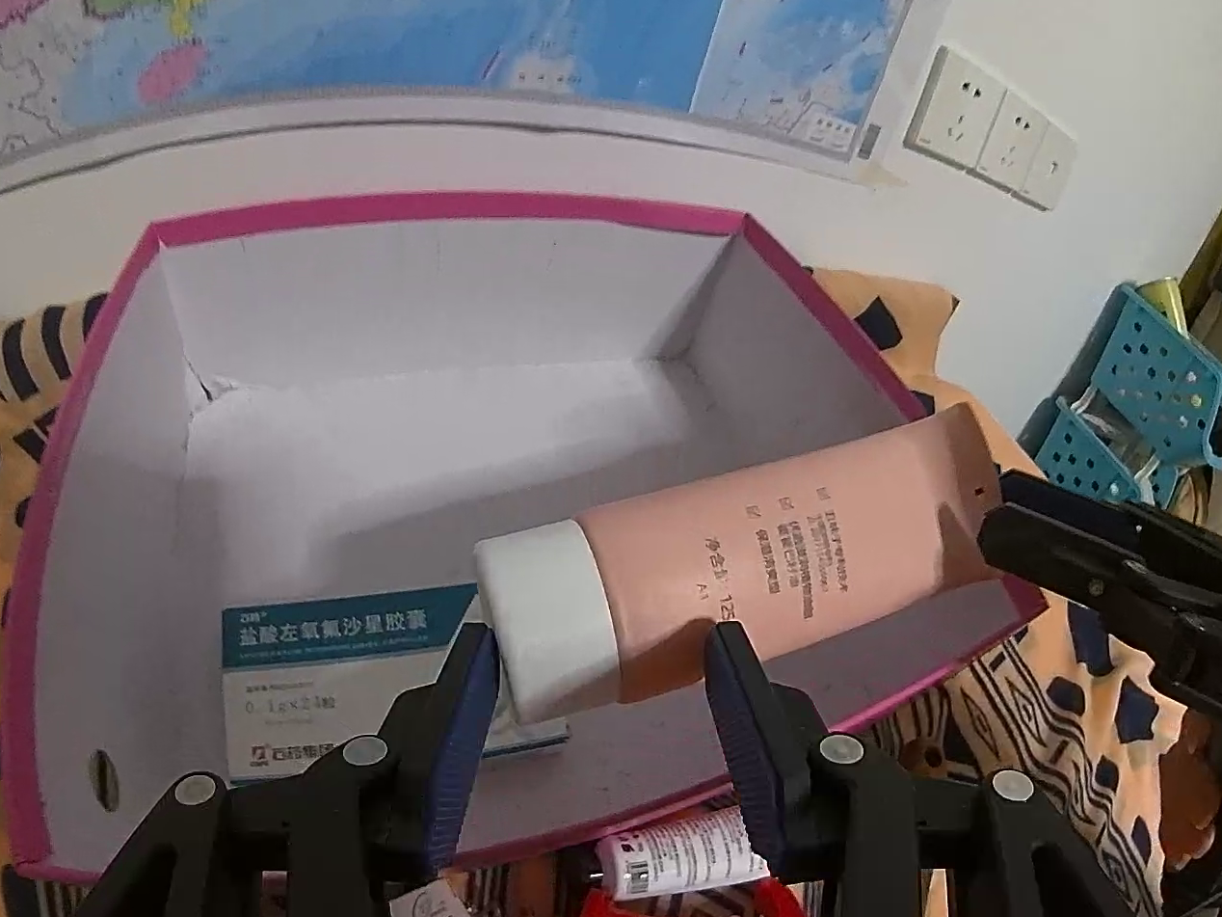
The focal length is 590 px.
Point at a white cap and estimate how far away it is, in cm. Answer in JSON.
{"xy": [548, 628], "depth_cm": 11.4}
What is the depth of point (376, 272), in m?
0.242
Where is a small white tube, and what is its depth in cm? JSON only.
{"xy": [688, 854], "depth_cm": 16.7}
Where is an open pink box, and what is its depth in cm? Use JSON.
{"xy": [447, 213], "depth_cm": 23.3}
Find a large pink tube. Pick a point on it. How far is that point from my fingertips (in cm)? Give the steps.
Where the fingertips would meet: pixel (602, 640), depth ~ 13.1 cm
Large pink tube: pixel (756, 570), depth ~ 12.7 cm
Ahead = object depth - fingertip depth = 12.7 - 13.1 = -0.4 cm
Right of the fingertips ~ 3.4 cm
Down from the fingertips ~ -1.6 cm
Distance = sqrt(ahead**2 + right**2 + down**2) = sqrt((-0.4)**2 + 3.4**2 + (-1.6)**2) = 3.8 cm
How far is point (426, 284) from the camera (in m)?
0.258
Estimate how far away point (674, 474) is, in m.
0.297
